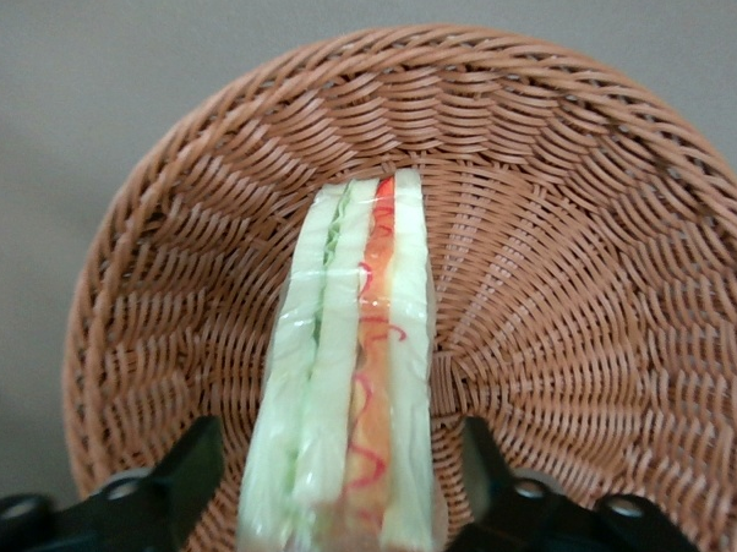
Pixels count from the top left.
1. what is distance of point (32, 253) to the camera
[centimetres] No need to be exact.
25 centimetres
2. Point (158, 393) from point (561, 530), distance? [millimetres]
183 millimetres
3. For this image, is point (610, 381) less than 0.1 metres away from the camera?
Nope
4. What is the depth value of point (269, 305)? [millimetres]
231 millimetres
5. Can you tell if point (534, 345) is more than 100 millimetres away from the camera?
Yep
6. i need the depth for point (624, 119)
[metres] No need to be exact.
0.17 metres
